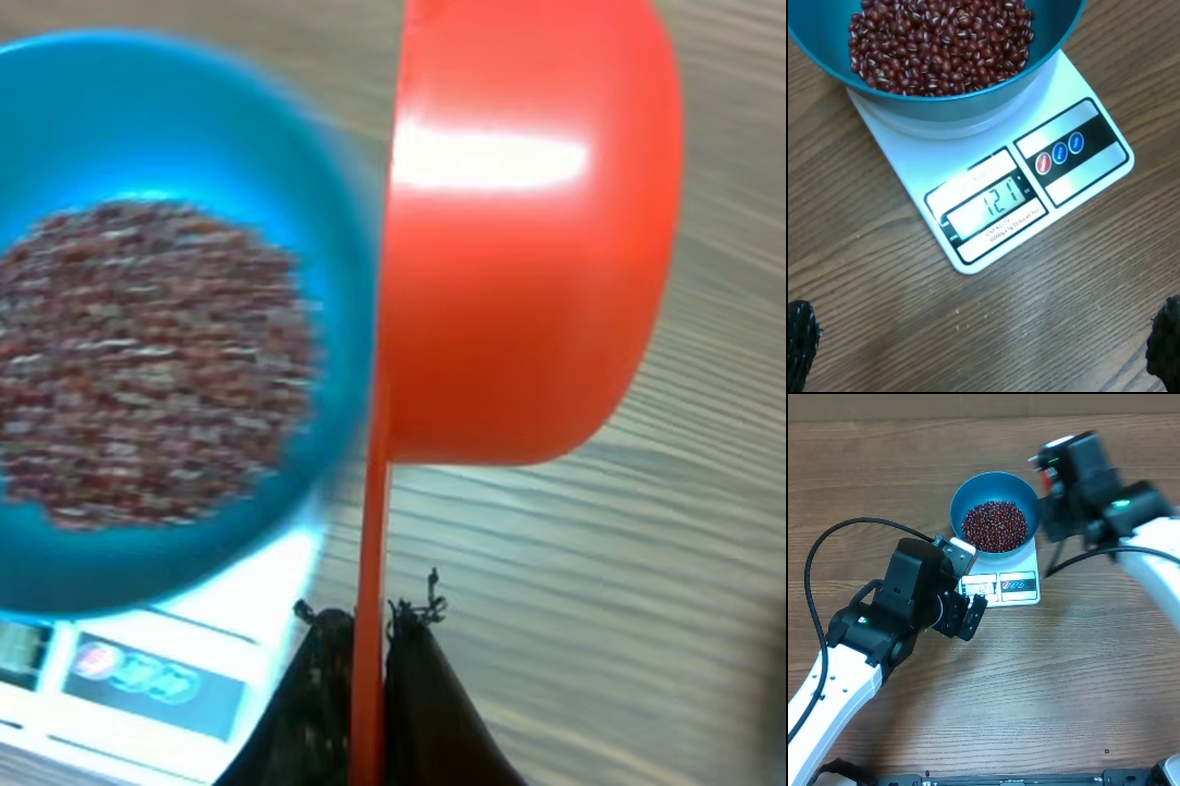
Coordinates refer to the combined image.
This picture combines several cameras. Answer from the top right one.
Input: how far is the scale @ column 1098, row 164 away from the gripper tips
Answer in mm.
Output: 182
